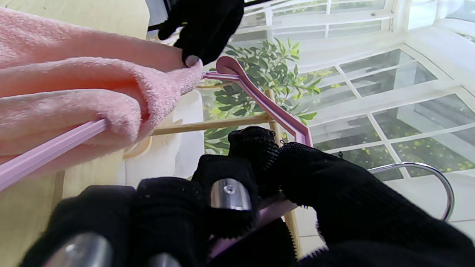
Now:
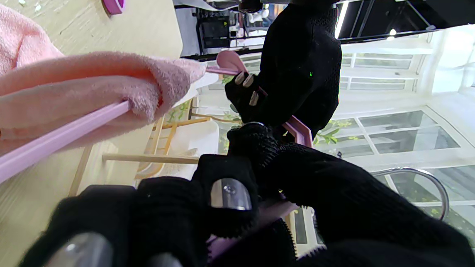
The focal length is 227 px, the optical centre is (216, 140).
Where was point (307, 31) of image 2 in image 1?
out of view
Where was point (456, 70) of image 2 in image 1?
[430, 3]
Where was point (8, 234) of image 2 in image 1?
[0, 228]
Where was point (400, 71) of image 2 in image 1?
[376, 11]
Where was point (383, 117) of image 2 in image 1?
[362, 60]
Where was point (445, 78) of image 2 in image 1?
[420, 13]
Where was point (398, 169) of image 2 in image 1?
[380, 109]
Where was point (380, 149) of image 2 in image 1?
[362, 93]
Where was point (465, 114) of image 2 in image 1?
[441, 46]
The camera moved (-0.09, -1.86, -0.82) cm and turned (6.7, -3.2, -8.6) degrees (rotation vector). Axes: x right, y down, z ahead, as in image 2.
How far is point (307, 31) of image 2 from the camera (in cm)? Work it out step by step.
Match in image 1: out of view, so can't triangulate
Depth ≈ 17.4 cm
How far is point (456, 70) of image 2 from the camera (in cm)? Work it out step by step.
Match in image 1: (430, 3)
Lens distortion: too large to triangulate
Depth ≈ 69.5 cm
